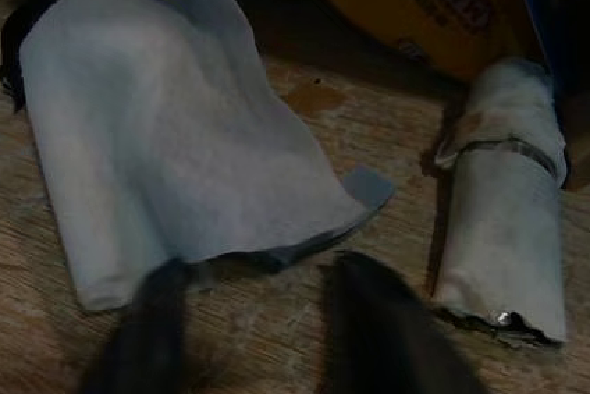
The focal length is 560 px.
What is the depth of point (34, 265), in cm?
13.9
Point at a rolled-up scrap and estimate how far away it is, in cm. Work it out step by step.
Position in the image: (500, 199)
Endpoints: (450, 201), (560, 203)
Size in the image = sqrt((560 - 450)^2 + (203 - 201)^2) = 110 px
Real size ≈ 2.5 cm
Depth = focal length * real size / size in the image = 560 * 2.5 / 110 = 12.7 cm
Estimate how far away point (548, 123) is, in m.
0.138
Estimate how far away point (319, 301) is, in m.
0.131
